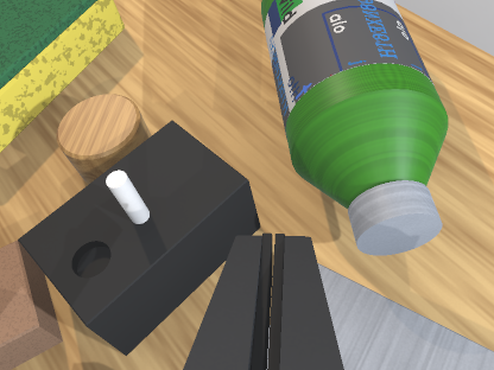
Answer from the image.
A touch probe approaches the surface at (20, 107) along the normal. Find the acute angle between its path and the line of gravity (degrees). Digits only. 90
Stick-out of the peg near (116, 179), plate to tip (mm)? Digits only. 24
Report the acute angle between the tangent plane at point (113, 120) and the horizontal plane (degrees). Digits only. 0
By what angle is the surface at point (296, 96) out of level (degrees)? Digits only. 55
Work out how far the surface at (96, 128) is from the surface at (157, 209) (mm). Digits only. 64
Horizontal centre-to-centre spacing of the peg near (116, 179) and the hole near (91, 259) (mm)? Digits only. 22
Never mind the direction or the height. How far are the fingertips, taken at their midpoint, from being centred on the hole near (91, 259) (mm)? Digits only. 70
